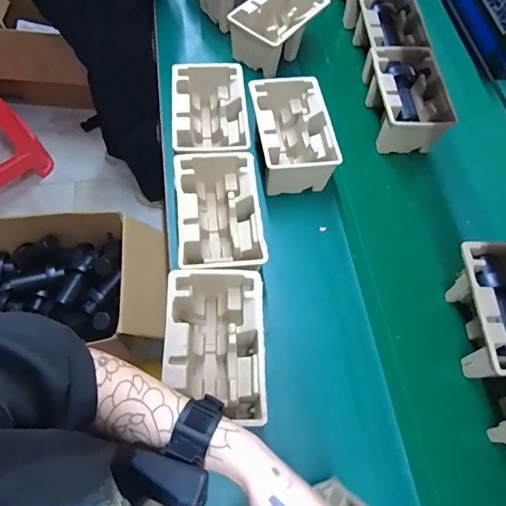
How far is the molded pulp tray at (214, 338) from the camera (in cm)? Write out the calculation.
Endpoints: (243, 270), (243, 426)
Actual size: about 24.2 cm
Size in the image = 426 - 270 = 156 px
Focal length: about 400 px
Distance from the camera = focal length * actual size / size in the image = 400 * 24.2 / 156 = 62.1 cm
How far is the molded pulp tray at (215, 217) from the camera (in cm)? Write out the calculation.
Endpoints: (220, 152), (220, 267)
Actual size: about 20.7 cm
Size in the image = 267 - 152 = 115 px
Distance from the camera = focal length * actual size / size in the image = 400 * 20.7 / 115 = 72.0 cm
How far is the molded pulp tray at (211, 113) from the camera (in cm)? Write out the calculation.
Endpoints: (209, 63), (209, 152)
Actual size: about 18.2 cm
Size in the image = 152 - 63 = 89 px
Distance from the camera = focal length * actual size / size in the image = 400 * 18.2 / 89 = 81.8 cm
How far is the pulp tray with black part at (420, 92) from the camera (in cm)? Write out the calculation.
Endpoints: (408, 46), (408, 153)
Actual size: about 24.0 cm
Size in the image = 153 - 46 = 107 px
Distance from the camera = focal length * actual size / size in the image = 400 * 24.0 / 107 = 89.7 cm
